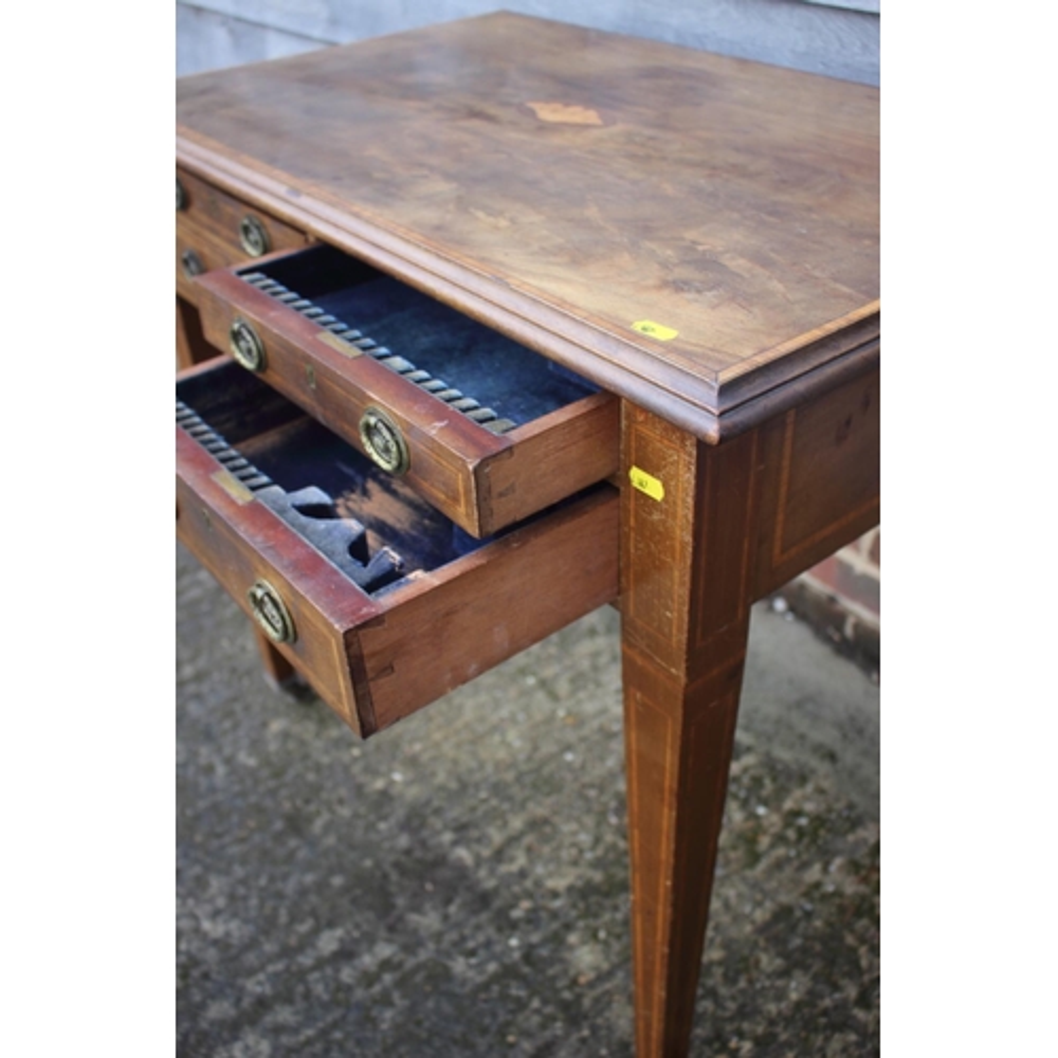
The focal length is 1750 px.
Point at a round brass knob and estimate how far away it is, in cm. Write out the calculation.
Position in the image: (384, 441)
Endpoints: (367, 409), (403, 472)
Size in pixels = √((403 − 367)² + (472 − 409)²) = 73 px
Actual size ≈ 5.0 cm
Distance from the camera = focal length × actual size ÷ size in pixels = 1750 × 5.0 ÷ 73 = 119.9 cm
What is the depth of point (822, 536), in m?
1.311
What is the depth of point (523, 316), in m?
1.187
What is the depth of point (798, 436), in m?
1.210
